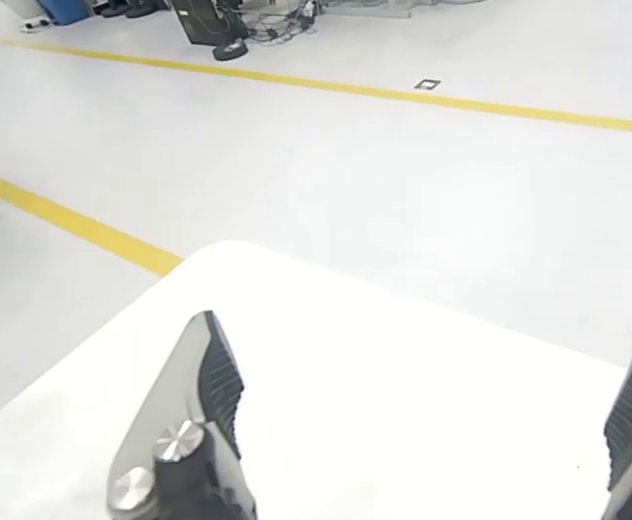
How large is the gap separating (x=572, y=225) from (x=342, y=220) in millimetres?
854

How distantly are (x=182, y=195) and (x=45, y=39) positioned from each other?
140.43 inches

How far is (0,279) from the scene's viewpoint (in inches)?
78.81

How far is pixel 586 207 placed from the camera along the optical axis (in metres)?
1.37

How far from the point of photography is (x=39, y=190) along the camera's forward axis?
8.246ft

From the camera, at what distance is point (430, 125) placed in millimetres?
2075

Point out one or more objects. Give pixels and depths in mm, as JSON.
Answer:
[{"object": "bench", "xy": [391, 424], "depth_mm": 360}, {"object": "floor", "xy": [449, 174], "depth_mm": 1741}, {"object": "links", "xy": [202, 496], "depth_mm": 76}]

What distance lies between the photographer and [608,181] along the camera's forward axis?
4.661 ft

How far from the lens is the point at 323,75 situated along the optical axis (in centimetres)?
287.3

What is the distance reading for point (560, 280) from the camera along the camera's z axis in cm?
118.6

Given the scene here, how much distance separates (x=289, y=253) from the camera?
1.66 metres

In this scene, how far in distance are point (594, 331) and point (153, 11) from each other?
203.08 inches

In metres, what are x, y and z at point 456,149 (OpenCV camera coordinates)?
(0.635, -0.493, 1.864)

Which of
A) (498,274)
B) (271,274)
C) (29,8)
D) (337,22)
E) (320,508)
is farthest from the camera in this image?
(29,8)

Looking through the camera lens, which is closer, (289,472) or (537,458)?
(537,458)

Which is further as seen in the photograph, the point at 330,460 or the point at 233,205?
the point at 233,205

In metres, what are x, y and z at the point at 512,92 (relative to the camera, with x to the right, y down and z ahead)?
(1.030, -0.881, 2.116)
